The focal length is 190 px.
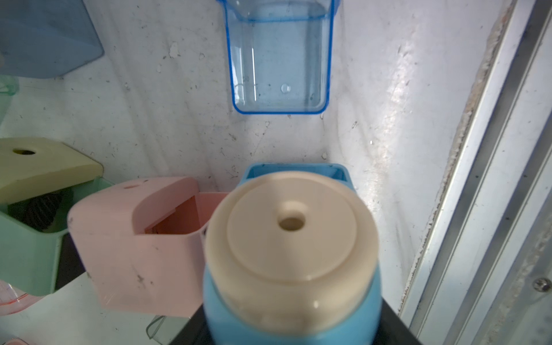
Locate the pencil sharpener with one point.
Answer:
(291, 254)

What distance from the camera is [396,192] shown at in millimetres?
130

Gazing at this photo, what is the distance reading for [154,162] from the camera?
0.141m

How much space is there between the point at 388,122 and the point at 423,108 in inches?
0.79

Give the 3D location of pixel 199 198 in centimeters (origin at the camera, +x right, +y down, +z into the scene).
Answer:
(-6.2, 1.7, 14.0)

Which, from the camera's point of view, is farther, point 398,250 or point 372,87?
point 398,250

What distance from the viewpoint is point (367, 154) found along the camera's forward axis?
0.409 feet

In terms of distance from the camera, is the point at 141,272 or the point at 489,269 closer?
the point at 141,272

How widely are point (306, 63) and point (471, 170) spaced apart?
4.70 inches

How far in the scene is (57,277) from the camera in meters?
0.117

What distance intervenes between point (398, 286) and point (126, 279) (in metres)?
0.177

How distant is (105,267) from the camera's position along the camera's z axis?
98mm

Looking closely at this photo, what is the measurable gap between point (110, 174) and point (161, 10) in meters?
0.113

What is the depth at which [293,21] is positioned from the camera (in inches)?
4.31

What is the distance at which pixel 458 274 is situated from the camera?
0.141 metres

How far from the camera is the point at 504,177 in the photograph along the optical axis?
0.121 meters

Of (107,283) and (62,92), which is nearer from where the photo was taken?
(107,283)

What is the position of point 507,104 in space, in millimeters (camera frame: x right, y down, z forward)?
(127, -37, 111)

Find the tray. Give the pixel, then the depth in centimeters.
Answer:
[279, 59], 11.5 centimeters
